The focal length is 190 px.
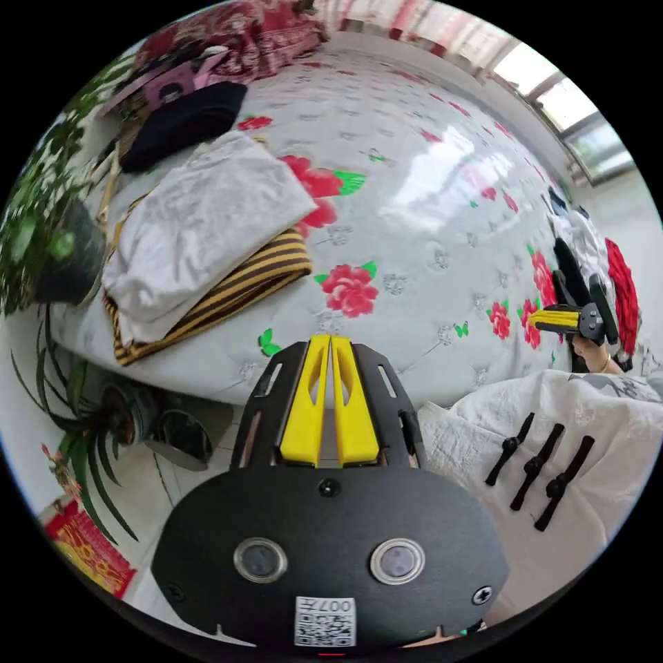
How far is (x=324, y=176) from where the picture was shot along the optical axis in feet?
0.816

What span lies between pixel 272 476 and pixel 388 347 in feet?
0.726

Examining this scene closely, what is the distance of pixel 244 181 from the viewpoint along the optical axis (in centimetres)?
18.1

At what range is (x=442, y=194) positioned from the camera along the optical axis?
28.4 centimetres

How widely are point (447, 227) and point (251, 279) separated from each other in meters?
0.331

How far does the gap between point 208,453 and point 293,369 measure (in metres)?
0.816

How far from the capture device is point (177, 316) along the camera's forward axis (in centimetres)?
18.0

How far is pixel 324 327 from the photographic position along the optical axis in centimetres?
23.6

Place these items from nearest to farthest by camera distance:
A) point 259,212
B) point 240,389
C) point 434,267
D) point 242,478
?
point 242,478 → point 259,212 → point 240,389 → point 434,267

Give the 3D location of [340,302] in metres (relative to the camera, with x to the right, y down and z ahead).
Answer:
(0.009, -0.043, 0.243)

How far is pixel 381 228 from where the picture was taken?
0.259m

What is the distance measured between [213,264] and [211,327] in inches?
3.16

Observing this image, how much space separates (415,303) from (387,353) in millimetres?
84

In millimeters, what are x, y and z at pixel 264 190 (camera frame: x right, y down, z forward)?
(-81, -175, 185)

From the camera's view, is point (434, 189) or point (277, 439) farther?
point (434, 189)

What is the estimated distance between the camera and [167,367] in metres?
0.207

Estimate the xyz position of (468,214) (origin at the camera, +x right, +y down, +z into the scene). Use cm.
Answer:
(27.8, -25.0, 29.2)

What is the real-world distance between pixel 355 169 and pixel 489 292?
1.062 ft

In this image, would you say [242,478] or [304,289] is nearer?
[242,478]

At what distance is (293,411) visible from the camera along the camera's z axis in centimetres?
7.4

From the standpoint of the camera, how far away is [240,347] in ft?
0.725

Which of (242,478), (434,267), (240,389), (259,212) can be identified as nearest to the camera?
(242,478)
